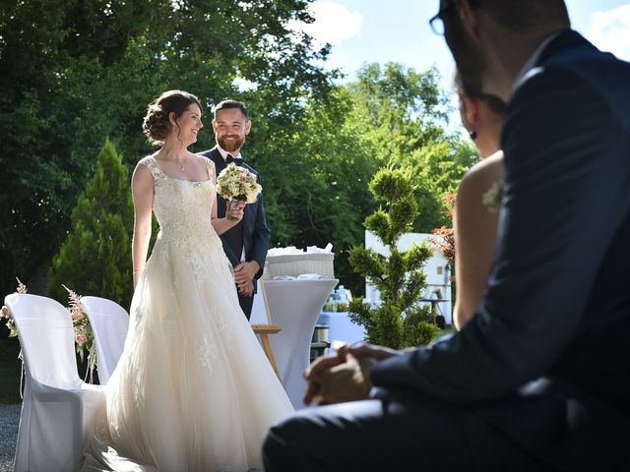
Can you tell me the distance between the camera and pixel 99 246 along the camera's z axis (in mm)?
14547

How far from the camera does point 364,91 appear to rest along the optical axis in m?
51.8

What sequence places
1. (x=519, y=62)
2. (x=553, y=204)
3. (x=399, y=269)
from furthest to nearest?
(x=399, y=269)
(x=519, y=62)
(x=553, y=204)

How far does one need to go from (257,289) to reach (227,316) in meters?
2.51

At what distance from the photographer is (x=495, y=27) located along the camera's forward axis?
1565 mm

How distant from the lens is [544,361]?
1329mm

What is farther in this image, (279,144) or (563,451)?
(279,144)

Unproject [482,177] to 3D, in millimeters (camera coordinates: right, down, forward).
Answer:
(287, -100, 1706)

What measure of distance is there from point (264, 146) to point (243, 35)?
9.16ft

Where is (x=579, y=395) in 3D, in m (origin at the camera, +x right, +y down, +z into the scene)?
(0.36, 0.22, 1.38)

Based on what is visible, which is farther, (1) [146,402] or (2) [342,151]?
(2) [342,151]

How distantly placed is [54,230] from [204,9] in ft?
24.2

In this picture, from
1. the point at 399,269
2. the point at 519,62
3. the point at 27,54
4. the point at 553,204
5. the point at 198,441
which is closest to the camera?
the point at 553,204

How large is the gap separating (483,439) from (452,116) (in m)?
52.2

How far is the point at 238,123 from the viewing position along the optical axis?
24.1 ft

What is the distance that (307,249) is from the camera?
29.3ft

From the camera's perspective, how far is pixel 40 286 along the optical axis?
20.6 m

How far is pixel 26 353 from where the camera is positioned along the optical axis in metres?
5.42

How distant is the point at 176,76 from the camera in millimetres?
22688

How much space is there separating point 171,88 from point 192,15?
284 cm

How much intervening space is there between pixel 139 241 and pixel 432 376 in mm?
5067

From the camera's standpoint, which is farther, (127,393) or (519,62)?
(127,393)

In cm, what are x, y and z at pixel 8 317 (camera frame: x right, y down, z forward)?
(-180, 48, 585)
